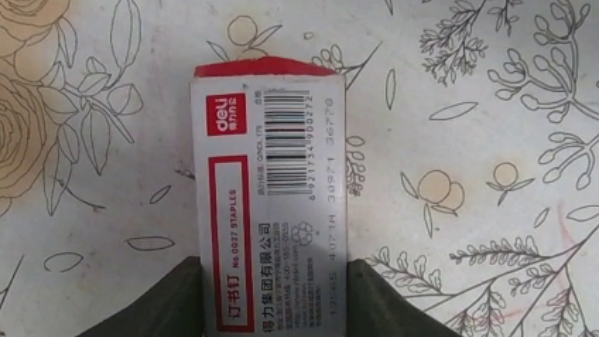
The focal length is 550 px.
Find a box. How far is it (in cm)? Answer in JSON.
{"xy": [270, 115], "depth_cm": 13.1}
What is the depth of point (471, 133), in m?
0.153
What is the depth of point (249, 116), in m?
0.131
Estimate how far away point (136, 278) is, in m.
0.152
